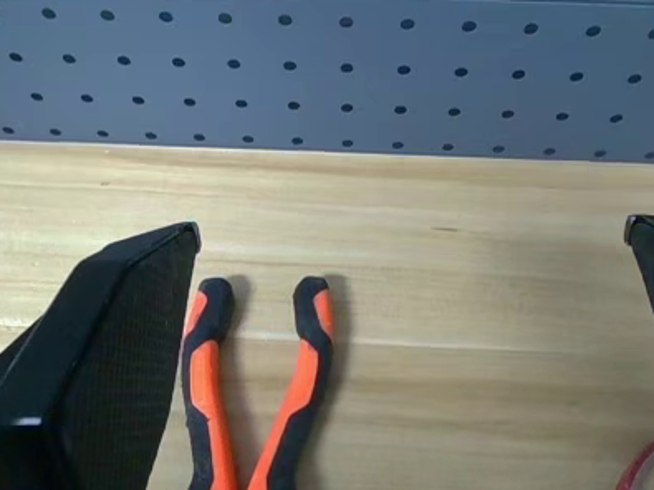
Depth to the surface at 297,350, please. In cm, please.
Estimated at 27.7 centimeters.
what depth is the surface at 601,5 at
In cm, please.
Roughly 25.4 centimeters.
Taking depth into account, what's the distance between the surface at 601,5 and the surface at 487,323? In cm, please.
14.0 centimeters
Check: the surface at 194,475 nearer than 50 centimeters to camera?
yes
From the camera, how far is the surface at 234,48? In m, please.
0.288 meters from the camera.
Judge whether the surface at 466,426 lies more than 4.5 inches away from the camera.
yes
